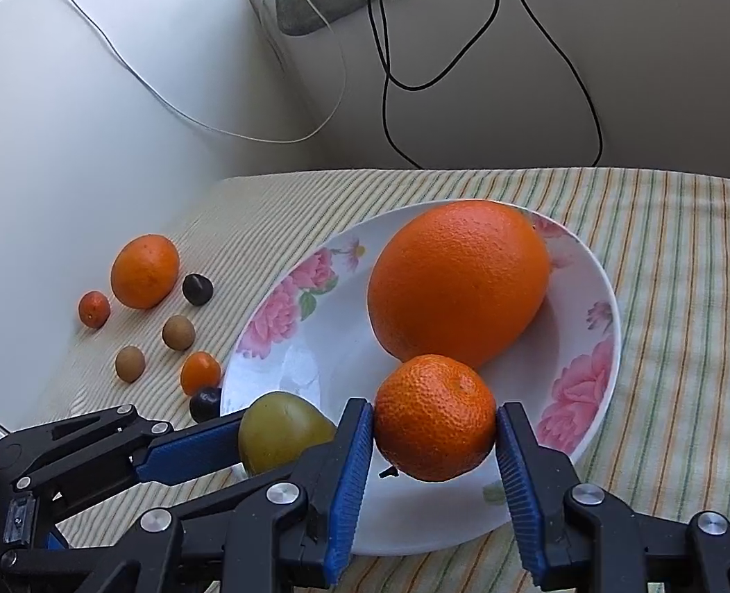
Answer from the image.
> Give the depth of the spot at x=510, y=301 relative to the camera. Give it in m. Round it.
0.14 meters
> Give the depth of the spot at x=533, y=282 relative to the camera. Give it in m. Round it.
0.14 meters
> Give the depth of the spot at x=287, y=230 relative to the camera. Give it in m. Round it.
0.33 meters
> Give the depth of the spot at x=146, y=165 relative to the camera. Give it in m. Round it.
0.45 meters
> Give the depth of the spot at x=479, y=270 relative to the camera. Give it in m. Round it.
0.14 meters
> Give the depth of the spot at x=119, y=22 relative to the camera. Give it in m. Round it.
0.37 meters
